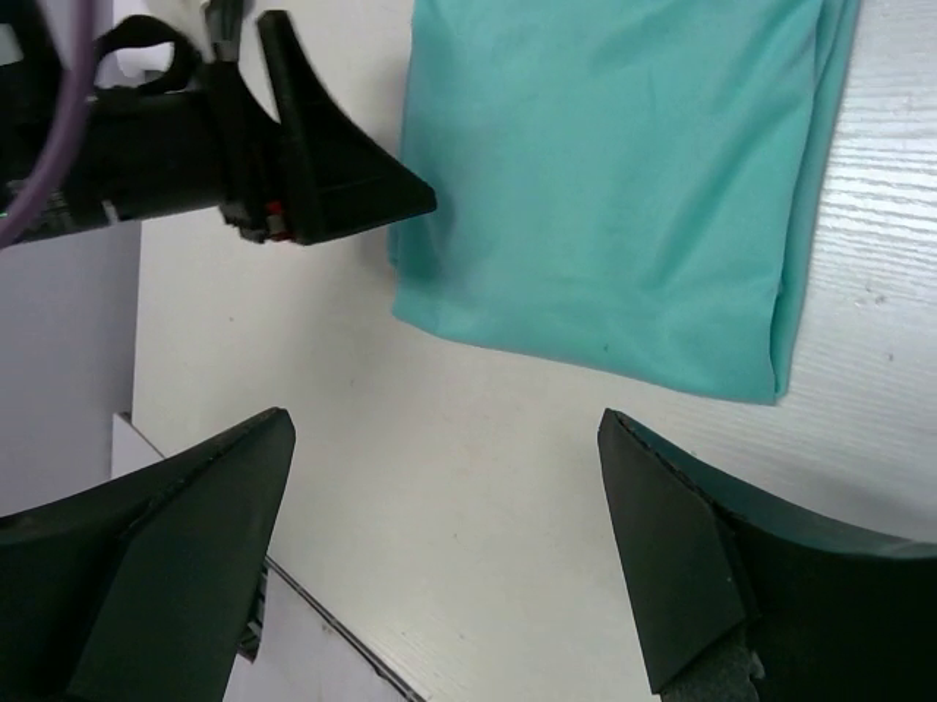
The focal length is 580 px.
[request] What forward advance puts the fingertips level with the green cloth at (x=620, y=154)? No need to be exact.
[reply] approximately 18 centimeters
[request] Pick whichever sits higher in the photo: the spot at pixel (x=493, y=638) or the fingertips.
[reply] the fingertips
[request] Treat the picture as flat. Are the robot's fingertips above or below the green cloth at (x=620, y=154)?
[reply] below
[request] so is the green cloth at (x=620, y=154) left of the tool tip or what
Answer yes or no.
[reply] no
